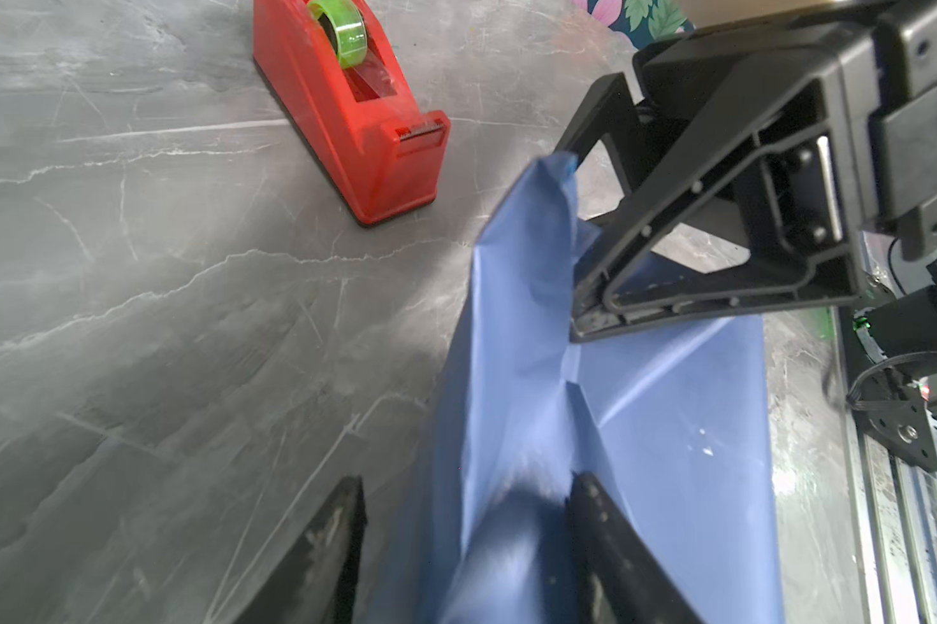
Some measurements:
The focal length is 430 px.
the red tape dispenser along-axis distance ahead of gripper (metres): 0.201
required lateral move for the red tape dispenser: left
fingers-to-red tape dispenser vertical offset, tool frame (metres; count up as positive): +0.057
